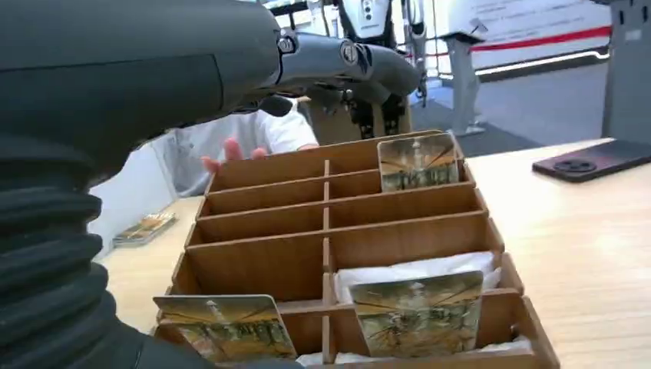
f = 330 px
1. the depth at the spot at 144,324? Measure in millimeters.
About 316 millimeters.
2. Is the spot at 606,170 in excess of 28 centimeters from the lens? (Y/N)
Y.
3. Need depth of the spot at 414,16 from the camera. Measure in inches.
It's 72.8 inches away.
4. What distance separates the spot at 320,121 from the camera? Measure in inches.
106.1 inches from the camera.
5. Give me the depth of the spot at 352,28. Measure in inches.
Its depth is about 72.6 inches.
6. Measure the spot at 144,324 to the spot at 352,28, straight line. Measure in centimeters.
Close to 186.1 centimeters.
